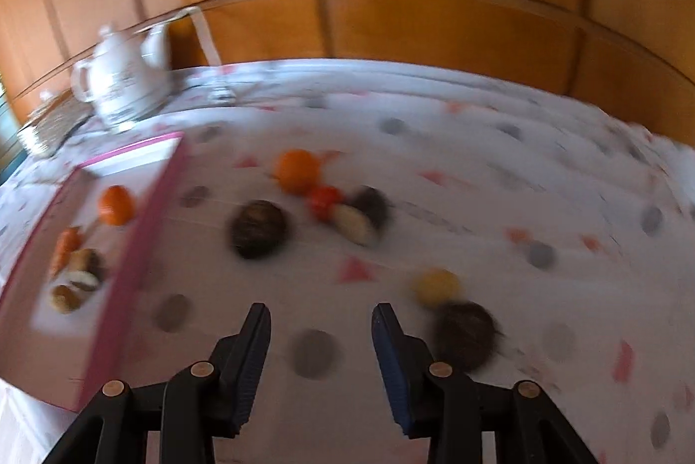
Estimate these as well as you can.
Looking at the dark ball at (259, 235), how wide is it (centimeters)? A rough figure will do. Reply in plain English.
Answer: The dark ball at (259, 235) measures 5 cm across.
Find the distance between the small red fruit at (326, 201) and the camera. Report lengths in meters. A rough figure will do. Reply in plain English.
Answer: From where the picture was taken, the small red fruit at (326, 201) is about 0.23 m away.
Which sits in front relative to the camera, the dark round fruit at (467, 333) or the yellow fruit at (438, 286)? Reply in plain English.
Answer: Between the yellow fruit at (438, 286) and the dark round fruit at (467, 333), the nearer to the camera turns out to be the dark round fruit.
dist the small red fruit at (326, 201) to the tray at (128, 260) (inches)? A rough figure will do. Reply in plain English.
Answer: Measured in 3D, the distance from the small red fruit at (326, 201) to the tray at (128, 260) is 6 in.
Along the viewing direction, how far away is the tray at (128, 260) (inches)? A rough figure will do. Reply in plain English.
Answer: The z-distance from the camera to the tray at (128, 260) is 8 in.
